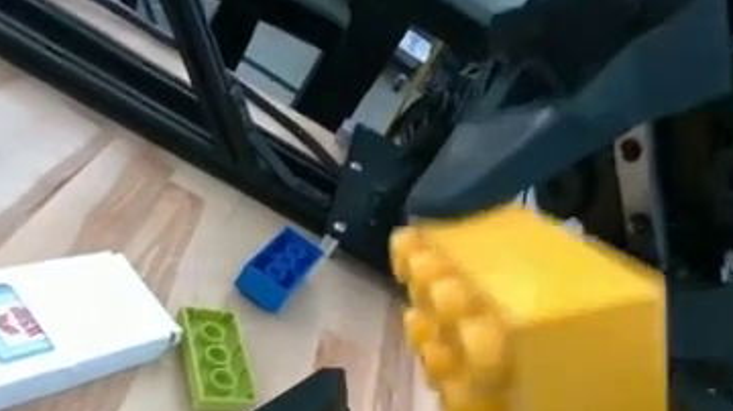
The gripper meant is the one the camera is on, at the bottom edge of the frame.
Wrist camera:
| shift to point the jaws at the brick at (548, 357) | 0.00 meters to the right, 0.02 meters up |
